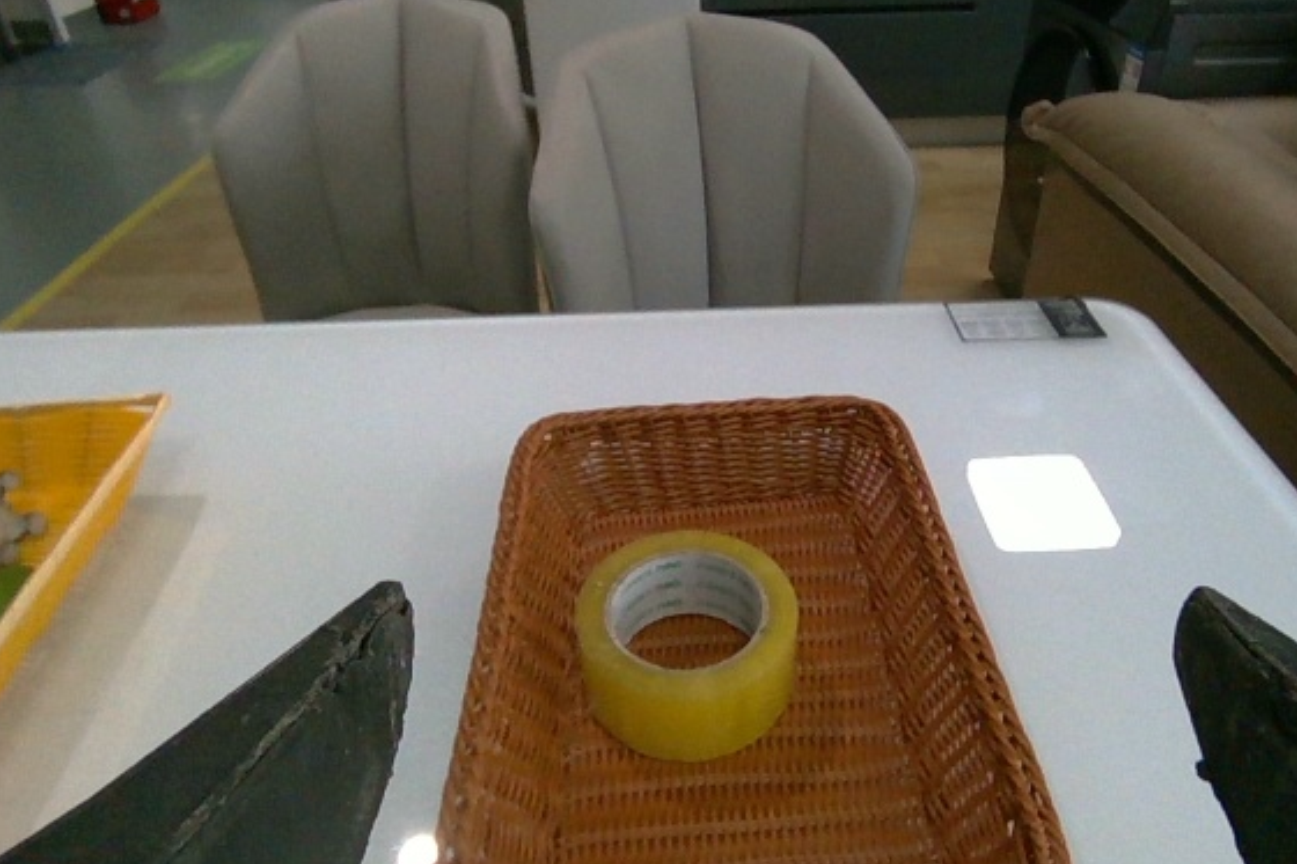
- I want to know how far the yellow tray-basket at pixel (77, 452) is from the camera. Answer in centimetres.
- 63.6 cm
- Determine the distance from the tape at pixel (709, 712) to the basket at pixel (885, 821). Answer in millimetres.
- 96 mm
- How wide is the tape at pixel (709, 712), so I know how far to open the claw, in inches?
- 4.1 in
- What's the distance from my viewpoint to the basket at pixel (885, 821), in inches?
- 16.7 in
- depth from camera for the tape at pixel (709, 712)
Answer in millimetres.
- 429 mm
